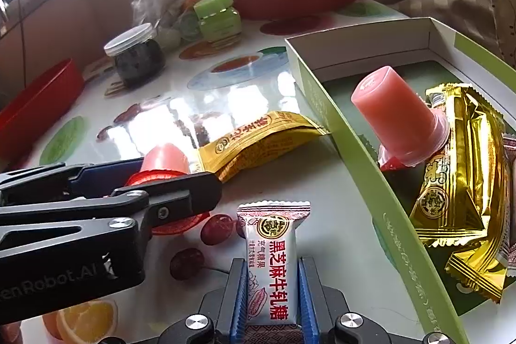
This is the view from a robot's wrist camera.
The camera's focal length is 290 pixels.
Suppose the picture is mirrored left-to-right. Is the cup at (411, 130) then to the right or left of the gold packet at (256, 143)?
=> Left.
Say someone nudges the red bowl at (51, 94) straight away from the middle of the picture. Would it slide right or left?
=> Left.
Which direction, right or left, would you tug the red bowl at (51, 94) to get it farther from the middle of the image?
=> Left.
Would tapping the cup at (411, 130) from the right move it closer to the middle of the image?
=> Yes.
